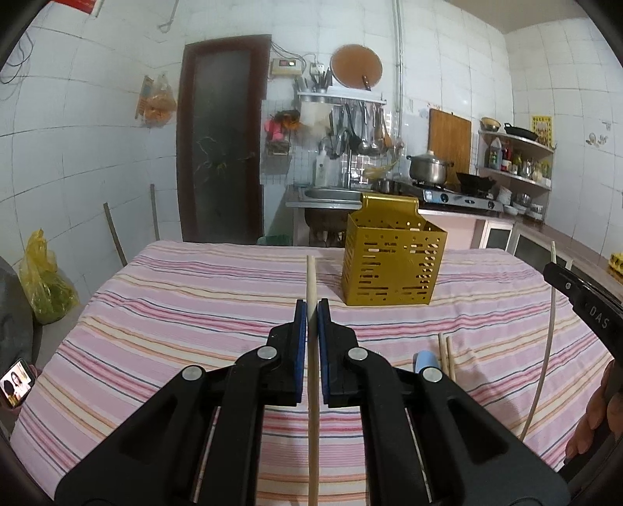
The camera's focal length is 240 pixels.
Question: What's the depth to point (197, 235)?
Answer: 1.708 metres.

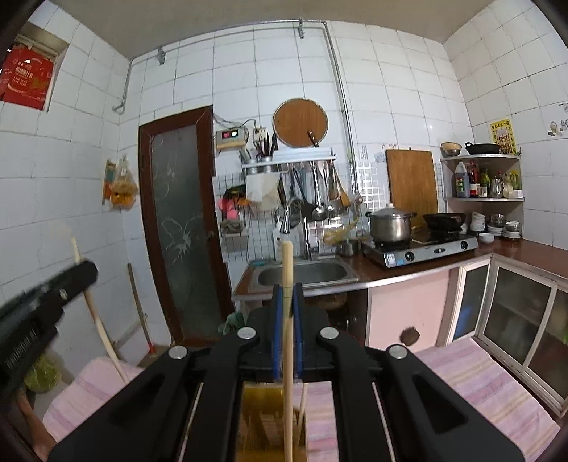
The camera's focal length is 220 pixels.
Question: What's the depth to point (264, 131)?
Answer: 1.375 metres.

